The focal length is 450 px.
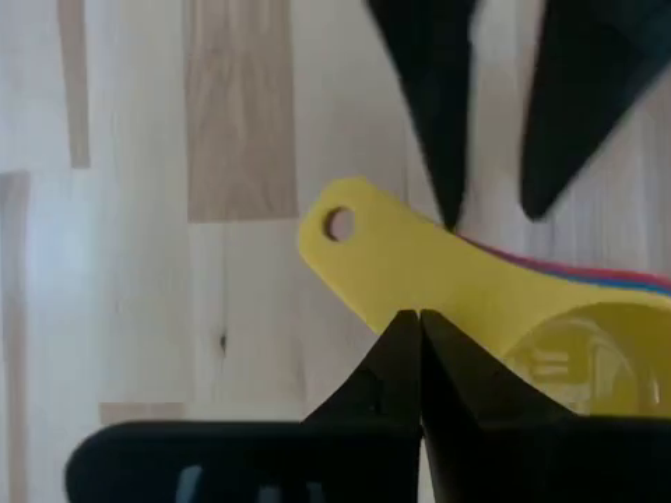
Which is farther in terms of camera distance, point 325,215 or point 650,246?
point 650,246

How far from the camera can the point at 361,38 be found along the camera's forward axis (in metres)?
0.177

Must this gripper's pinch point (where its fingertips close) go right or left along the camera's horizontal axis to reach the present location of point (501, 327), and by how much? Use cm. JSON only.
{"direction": "right", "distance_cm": 2.1}

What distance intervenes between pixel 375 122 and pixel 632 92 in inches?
3.91

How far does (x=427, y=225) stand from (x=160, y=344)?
129 millimetres

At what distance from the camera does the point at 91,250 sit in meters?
0.198

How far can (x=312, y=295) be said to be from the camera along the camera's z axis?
0.588 ft

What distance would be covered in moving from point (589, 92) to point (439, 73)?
0.036m

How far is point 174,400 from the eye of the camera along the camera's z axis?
0.190 m

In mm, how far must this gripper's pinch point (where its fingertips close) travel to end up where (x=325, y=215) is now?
44

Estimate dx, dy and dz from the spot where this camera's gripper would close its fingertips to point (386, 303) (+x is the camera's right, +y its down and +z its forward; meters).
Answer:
(-0.005, -0.006, 0.010)

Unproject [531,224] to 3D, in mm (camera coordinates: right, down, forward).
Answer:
(73, -10, 163)

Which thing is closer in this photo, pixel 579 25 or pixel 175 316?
pixel 579 25

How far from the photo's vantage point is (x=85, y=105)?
0.656 feet

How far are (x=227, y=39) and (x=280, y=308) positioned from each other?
111mm

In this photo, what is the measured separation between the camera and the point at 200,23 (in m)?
0.191

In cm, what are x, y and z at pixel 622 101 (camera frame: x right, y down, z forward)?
(6.0, -3.2, 9.0)

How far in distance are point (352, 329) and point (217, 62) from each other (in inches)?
4.78

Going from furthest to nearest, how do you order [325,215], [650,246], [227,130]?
[227,130] → [650,246] → [325,215]

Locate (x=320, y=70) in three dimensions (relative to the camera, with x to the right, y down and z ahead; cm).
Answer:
(-0.5, -7.2, 18.0)

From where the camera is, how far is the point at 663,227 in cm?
15.4

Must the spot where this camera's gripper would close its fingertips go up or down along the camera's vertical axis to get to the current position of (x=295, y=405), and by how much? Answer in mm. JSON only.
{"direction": "down", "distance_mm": 42}

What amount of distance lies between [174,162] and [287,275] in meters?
0.067

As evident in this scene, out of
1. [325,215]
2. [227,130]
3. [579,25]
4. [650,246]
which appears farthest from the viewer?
[227,130]

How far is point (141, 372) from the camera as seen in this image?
0.193m

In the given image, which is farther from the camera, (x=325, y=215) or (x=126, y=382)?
(x=126, y=382)

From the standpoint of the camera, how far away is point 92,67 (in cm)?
20.0
